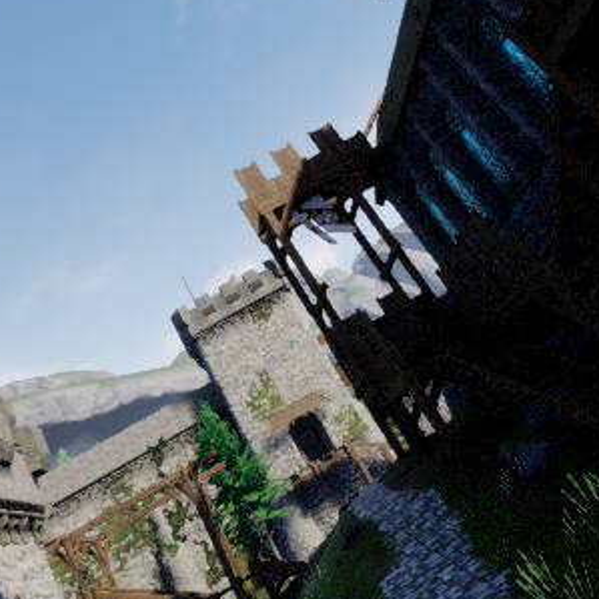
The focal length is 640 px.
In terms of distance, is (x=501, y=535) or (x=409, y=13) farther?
(x=409, y=13)

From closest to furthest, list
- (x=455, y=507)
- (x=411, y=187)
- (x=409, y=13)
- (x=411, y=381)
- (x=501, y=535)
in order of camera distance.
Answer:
(x=501, y=535)
(x=455, y=507)
(x=411, y=381)
(x=409, y=13)
(x=411, y=187)

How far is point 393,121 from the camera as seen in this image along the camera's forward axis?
28.0 metres

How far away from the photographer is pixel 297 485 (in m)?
57.8

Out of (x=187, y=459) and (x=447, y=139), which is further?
(x=187, y=459)

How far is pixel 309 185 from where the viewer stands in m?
28.0

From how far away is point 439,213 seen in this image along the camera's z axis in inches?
1162

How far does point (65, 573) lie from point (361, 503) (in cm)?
4168

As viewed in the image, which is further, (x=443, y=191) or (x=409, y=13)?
(x=443, y=191)

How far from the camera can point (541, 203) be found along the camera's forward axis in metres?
21.4

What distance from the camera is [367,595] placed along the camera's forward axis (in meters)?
17.3

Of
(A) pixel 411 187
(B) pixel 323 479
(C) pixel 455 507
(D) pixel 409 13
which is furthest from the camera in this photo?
(B) pixel 323 479

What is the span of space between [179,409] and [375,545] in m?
43.3

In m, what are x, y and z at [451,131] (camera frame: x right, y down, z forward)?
(5.81, -6.65, 24.75)

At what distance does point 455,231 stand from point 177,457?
39903mm

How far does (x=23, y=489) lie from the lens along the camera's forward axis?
25056 mm

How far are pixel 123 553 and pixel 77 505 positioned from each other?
5.63 m

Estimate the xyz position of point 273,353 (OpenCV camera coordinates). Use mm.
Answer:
(-2672, 4274, 60724)

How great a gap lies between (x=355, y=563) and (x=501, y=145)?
44.5 ft

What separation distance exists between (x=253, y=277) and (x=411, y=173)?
3469cm

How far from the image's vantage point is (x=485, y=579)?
1439 centimetres

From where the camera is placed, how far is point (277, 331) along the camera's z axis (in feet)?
201

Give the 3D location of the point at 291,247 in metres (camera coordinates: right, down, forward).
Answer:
(-0.42, -2.38, 27.12)
